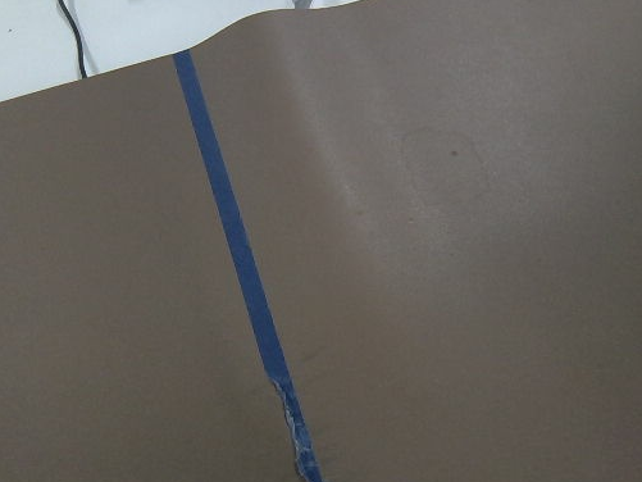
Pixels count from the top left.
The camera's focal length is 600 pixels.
Would point [420, 451] be farther from the viewpoint than point [551, 195]? No
What's the z-distance of point [22, 221] from the camera? A rough figure will do. ~310 millimetres
Guess how far point [508, 296] is from the lens. A rough figure will do. ~277 millimetres
Between point [551, 195] and point [636, 1], what's the distance? A rough figure will do. ~144 millimetres
Let me know the depth of point [445, 186]. A rough figure will do. ~304 millimetres
Range to point [636, 1]? A rough figure will do. ~345 millimetres
distance camera point [12, 137]
A rough figure will do. ~331 millimetres
